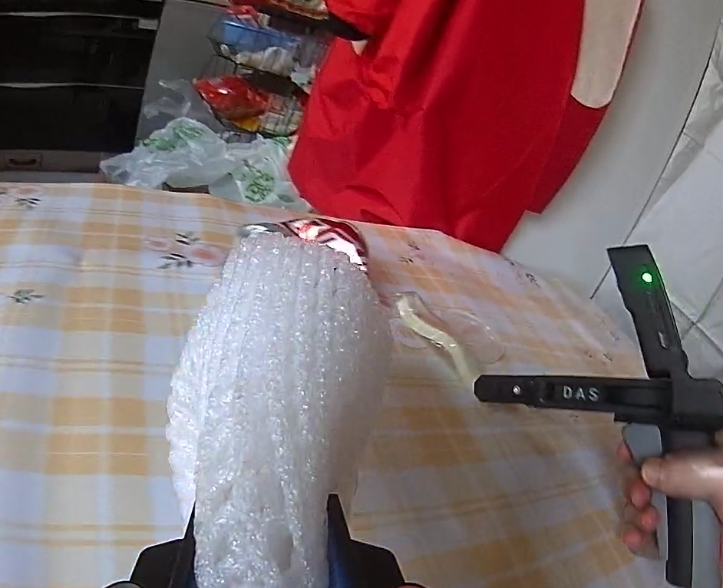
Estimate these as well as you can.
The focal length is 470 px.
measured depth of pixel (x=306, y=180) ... 820 millimeters.
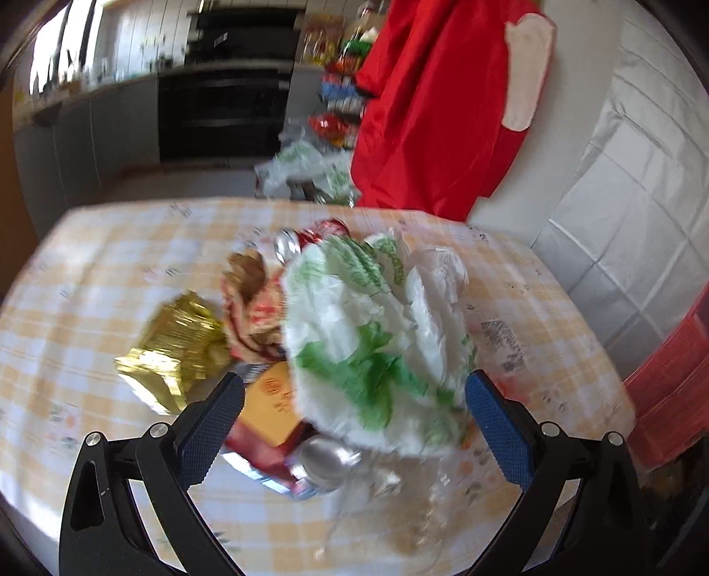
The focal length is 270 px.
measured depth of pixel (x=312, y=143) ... 1128 millimeters.
